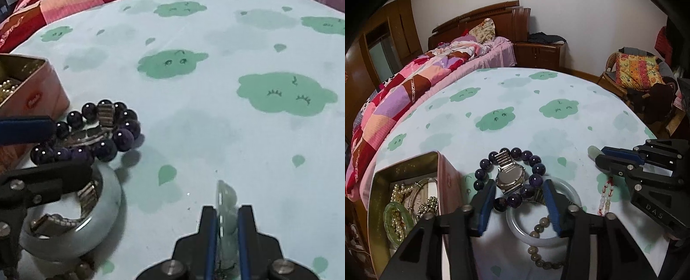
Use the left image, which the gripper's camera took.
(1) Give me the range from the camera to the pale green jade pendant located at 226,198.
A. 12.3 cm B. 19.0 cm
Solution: A. 12.3 cm
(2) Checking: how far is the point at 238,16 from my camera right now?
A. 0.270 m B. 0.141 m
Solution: A. 0.270 m
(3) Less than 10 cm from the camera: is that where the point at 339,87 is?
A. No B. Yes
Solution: A. No
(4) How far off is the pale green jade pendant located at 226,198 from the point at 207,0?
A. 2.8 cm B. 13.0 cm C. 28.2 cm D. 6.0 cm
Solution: C. 28.2 cm
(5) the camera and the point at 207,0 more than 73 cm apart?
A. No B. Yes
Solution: A. No
